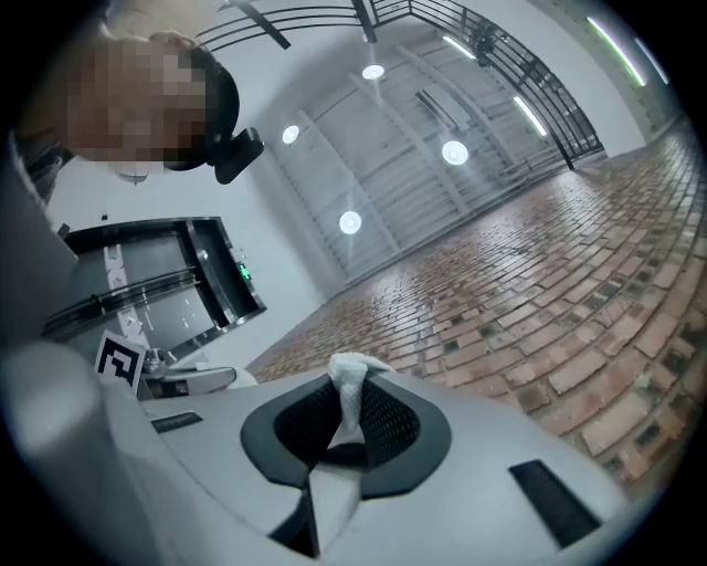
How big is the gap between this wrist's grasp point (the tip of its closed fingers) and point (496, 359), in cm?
39.8

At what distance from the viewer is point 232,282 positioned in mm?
2329

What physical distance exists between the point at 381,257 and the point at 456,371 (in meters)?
4.15

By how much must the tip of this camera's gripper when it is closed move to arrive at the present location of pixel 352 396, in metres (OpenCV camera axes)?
(0.006, 0.012, -0.023)

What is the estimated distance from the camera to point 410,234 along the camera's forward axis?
4.08 meters

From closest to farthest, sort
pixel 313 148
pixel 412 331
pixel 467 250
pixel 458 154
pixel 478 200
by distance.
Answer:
pixel 412 331, pixel 467 250, pixel 458 154, pixel 478 200, pixel 313 148

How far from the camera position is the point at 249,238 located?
2928mm

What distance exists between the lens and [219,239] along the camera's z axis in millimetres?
2388

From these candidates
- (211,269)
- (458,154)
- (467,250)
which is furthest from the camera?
(458,154)

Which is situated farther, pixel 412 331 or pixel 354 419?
pixel 412 331

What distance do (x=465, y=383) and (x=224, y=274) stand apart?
3.07 meters

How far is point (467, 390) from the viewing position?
27.6cm

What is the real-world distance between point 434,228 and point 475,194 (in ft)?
4.49

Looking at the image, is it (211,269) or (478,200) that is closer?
(211,269)

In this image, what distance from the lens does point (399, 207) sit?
3995mm

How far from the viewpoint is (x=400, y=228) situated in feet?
13.50

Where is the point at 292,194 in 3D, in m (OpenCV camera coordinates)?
(-1.891, -2.688, 4.557)

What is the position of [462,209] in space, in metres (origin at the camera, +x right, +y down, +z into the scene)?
(2.631, -1.778, 3.467)

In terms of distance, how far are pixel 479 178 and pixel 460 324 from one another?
4650 mm

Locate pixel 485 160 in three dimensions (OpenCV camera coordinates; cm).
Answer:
(325.0, -301.5, 294.2)

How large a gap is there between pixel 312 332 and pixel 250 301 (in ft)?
4.85

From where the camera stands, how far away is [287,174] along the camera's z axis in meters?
4.61

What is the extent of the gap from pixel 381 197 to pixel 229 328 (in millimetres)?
4325

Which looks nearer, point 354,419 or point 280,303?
point 354,419

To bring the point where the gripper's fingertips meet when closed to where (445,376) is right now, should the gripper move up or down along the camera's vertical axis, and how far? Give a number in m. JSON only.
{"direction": "down", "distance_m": 0.178}

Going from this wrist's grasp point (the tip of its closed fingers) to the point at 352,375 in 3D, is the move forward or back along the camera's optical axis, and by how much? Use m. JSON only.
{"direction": "back", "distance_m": 0.020}

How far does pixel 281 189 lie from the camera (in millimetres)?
4436
